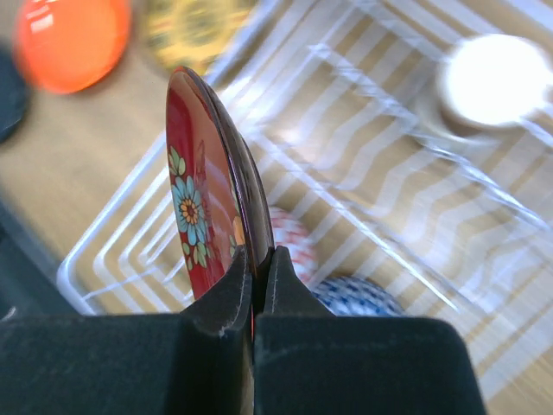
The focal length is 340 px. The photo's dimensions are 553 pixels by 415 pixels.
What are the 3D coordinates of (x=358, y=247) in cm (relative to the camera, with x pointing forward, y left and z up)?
(35.8, -8.4, -4.1)

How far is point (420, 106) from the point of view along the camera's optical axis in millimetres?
286

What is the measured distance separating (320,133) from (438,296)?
0.680ft

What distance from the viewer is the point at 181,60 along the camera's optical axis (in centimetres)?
39.3

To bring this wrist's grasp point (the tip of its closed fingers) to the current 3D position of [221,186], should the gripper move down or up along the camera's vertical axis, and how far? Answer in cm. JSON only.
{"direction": "up", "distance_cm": 3.1}

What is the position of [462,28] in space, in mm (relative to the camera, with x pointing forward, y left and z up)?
(335, -184, 180)

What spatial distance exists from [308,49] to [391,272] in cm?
25.5

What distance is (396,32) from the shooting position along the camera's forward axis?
346mm

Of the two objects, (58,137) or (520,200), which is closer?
(520,200)

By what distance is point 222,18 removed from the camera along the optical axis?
0.384 m

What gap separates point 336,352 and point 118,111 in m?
0.455

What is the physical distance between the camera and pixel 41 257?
0.441 metres

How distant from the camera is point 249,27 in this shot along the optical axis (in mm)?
380

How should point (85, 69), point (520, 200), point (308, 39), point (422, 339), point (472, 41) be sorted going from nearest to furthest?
point (422, 339), point (472, 41), point (520, 200), point (308, 39), point (85, 69)

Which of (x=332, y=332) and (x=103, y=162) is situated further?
(x=103, y=162)

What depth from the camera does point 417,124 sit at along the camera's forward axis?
12.03 inches

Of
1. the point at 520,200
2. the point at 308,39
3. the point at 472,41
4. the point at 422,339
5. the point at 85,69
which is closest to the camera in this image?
the point at 422,339

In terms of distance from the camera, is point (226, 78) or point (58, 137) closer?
point (226, 78)

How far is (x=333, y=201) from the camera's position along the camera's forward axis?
363mm

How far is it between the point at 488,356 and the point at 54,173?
54.6 cm

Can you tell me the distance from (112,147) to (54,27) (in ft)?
0.587

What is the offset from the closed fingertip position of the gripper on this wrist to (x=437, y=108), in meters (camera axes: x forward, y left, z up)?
(0.108, -0.127, 0.096)

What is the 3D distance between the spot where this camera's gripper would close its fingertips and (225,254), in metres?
0.042

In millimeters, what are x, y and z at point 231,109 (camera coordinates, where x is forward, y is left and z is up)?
(386, 54, 114)

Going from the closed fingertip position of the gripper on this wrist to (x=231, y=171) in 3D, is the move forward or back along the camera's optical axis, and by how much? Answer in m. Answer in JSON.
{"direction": "back", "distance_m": 0.030}

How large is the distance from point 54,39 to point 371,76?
40.2 centimetres

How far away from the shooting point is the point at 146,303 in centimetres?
40.9
